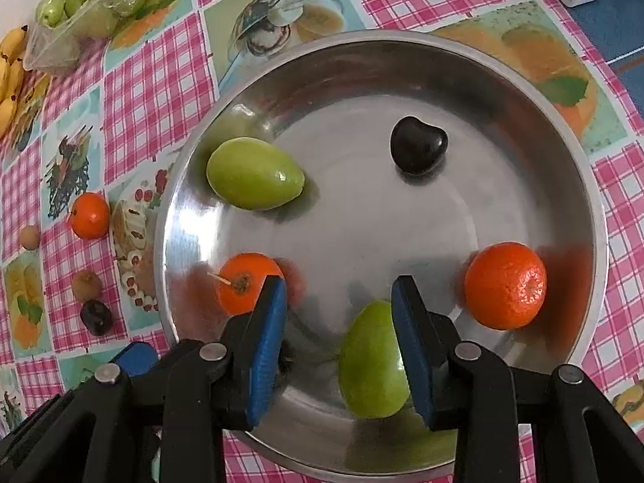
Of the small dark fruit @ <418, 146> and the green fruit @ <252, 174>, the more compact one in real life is the small dark fruit.
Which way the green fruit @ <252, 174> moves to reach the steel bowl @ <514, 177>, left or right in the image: right.
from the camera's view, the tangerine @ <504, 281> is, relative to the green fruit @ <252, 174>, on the right.
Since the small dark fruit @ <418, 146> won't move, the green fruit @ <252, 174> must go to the right in the image to meet it.
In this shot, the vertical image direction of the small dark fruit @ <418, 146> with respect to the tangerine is up.
